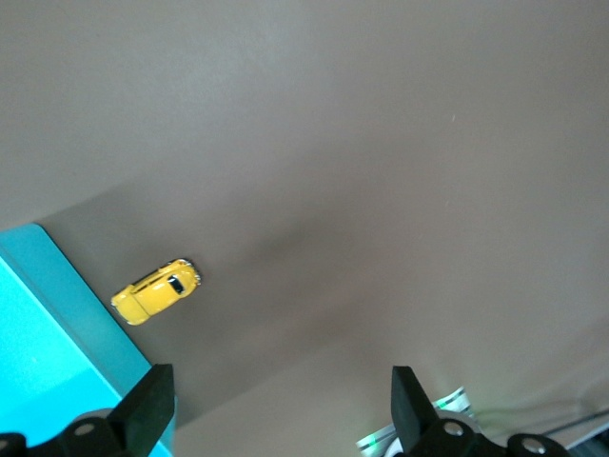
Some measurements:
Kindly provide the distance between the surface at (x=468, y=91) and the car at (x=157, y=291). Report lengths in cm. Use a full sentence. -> The 3D distance between the surface at (x=468, y=91) and the car at (x=157, y=291) comes to 46.7 cm.
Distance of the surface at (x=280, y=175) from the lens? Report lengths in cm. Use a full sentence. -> The surface at (x=280, y=175) lies at roughly 46.2 cm from the camera.
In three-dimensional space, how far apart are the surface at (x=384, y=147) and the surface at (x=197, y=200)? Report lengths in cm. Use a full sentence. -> Taking depth into account, the surface at (x=384, y=147) and the surface at (x=197, y=200) are 24.7 cm apart.
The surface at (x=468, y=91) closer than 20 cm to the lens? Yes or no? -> no
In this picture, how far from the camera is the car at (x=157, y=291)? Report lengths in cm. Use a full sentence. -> From the lens, the car at (x=157, y=291) is about 44.5 cm away.
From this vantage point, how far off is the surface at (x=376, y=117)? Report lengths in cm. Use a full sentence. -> The camera sees the surface at (x=376, y=117) at a depth of 46.3 cm.
